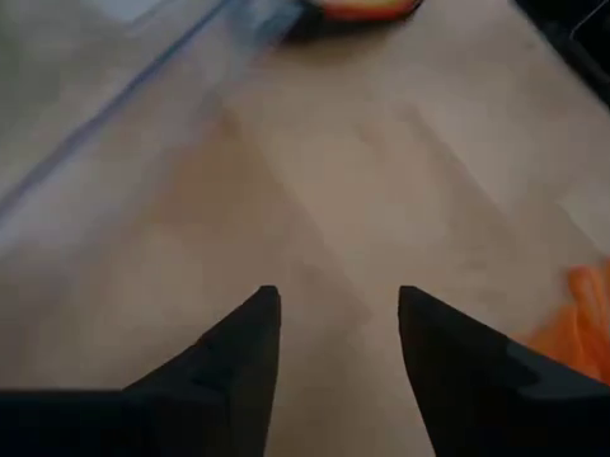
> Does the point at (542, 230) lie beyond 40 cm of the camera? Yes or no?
No
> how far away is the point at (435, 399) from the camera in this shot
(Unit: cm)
The depth of the point at (435, 399) is 8.3 cm.
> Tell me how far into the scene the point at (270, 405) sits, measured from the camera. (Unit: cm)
The depth at the point at (270, 405) is 9.1 cm.
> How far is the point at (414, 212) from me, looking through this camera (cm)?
Measured from the camera, the point at (414, 212) is 15.9 cm away.
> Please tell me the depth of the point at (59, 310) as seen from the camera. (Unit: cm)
The point at (59, 310) lies at roughly 10.0 cm from the camera.
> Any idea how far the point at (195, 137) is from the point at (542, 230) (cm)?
Taking depth into account, the point at (195, 137) and the point at (542, 230) are 15.4 cm apart.
